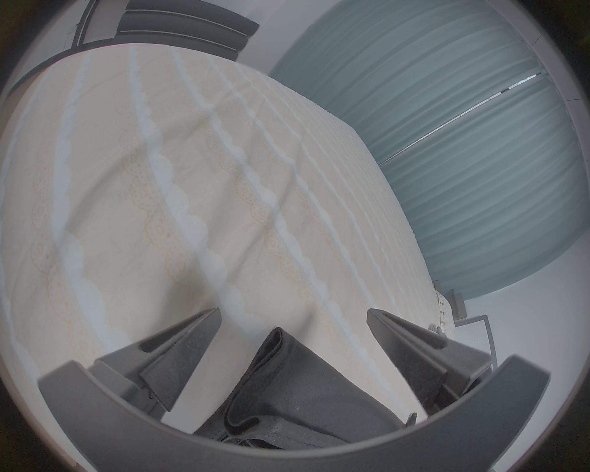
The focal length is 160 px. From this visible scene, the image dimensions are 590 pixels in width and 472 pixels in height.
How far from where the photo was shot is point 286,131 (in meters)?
0.248

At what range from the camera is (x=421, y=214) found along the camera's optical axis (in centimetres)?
109.4

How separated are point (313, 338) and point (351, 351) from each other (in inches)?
2.74

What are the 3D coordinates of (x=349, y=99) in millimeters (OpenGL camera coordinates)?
(482, 1188, -1077)

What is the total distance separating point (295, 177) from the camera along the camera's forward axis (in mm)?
206

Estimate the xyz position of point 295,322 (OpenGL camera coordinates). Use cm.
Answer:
(0.1, -7.4, -12.6)

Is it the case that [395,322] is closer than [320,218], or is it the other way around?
[395,322]

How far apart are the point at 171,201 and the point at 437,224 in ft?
5.159

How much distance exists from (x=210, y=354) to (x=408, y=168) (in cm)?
149.1

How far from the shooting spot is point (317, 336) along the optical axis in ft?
0.444

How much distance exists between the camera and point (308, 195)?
21.0cm

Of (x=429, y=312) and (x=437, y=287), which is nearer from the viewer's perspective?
(x=429, y=312)

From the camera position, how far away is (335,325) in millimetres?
155

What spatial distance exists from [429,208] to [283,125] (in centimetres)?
136.2

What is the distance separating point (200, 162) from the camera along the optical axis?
119 millimetres

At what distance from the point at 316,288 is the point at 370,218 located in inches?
10.69

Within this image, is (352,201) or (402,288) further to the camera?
(402,288)

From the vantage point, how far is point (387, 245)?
1.242ft

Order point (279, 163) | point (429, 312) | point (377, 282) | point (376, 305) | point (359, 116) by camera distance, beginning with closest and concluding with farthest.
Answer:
point (279, 163) → point (376, 305) → point (377, 282) → point (429, 312) → point (359, 116)

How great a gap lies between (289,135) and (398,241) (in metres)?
0.483

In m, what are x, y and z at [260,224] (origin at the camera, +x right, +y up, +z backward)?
(-0.030, 0.010, -0.140)

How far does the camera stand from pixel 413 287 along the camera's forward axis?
1.525 feet

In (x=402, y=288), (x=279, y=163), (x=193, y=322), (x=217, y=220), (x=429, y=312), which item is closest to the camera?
(x=193, y=322)
